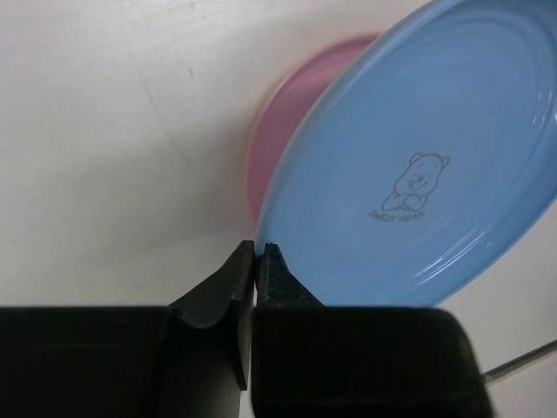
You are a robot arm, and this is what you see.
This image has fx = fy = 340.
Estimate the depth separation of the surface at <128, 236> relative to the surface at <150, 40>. My estimate is 3.9 cm.
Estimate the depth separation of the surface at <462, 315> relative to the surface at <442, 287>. My estimate is 16.9 cm.
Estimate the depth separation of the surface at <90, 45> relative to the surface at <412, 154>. My estimate is 5.3 cm.
